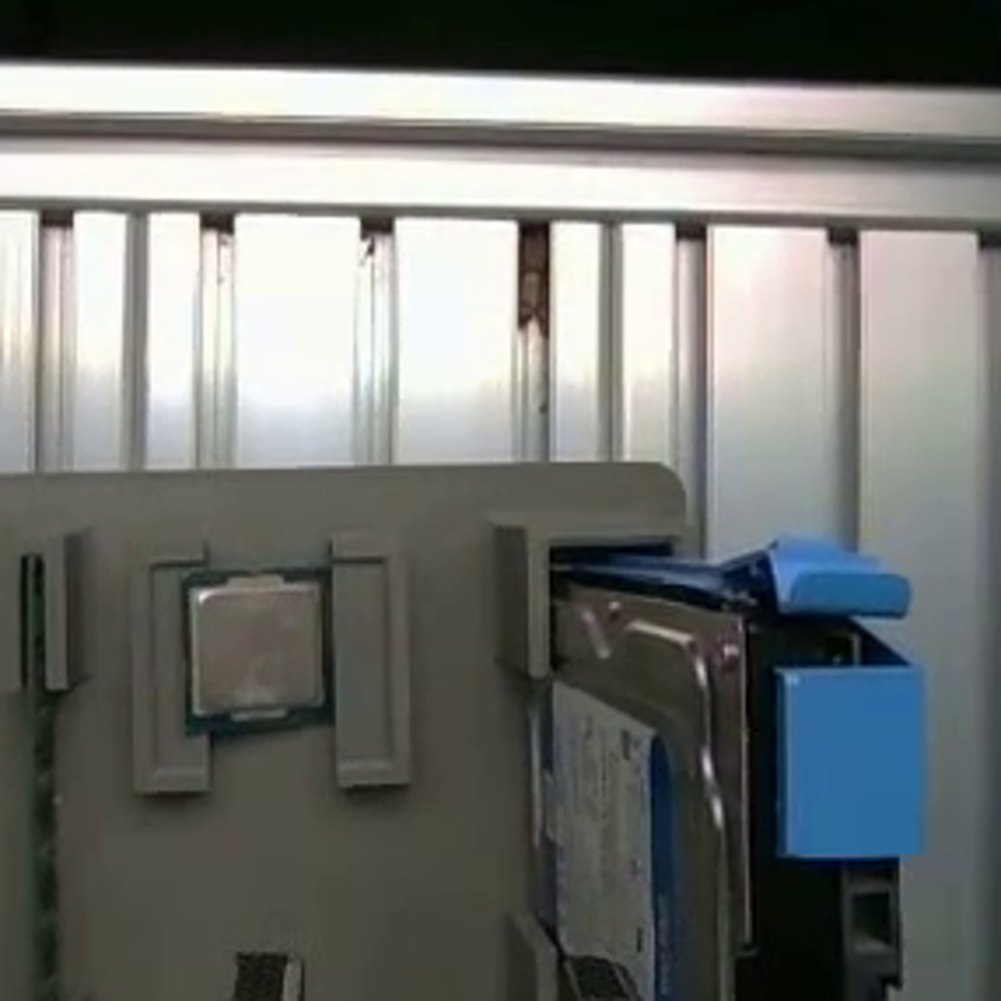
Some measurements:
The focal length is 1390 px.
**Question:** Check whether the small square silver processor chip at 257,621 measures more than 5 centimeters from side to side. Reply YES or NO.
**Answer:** NO

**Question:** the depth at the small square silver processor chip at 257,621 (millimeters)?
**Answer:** 328 millimeters

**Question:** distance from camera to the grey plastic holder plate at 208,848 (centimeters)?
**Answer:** 33.4 centimeters

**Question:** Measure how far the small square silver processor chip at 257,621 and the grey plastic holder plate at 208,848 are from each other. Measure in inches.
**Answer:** 2.3 inches

